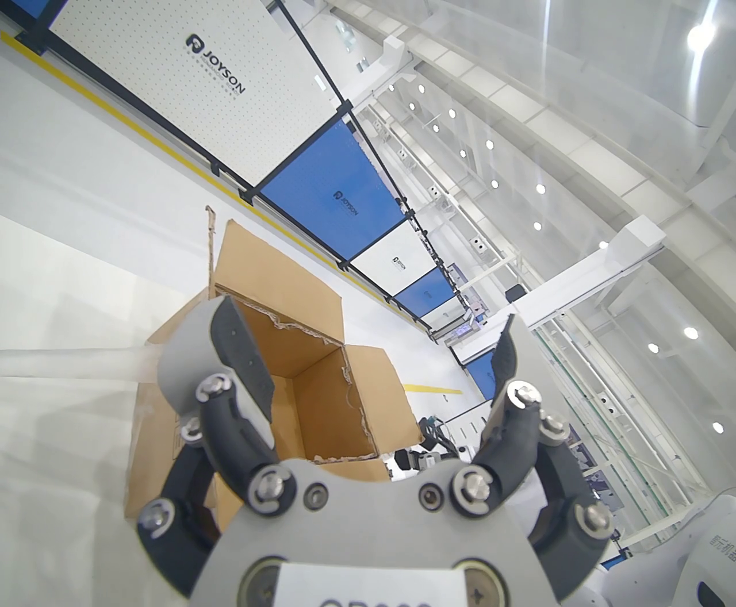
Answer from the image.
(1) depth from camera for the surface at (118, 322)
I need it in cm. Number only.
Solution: 39
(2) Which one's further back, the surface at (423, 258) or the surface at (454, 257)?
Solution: surface at (454, 257)
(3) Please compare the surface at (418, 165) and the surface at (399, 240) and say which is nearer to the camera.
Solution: surface at (399, 240)
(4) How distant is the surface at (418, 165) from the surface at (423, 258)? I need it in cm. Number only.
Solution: 322
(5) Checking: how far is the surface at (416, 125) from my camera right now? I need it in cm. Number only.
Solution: 616
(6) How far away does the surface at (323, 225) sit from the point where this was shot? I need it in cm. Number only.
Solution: 286
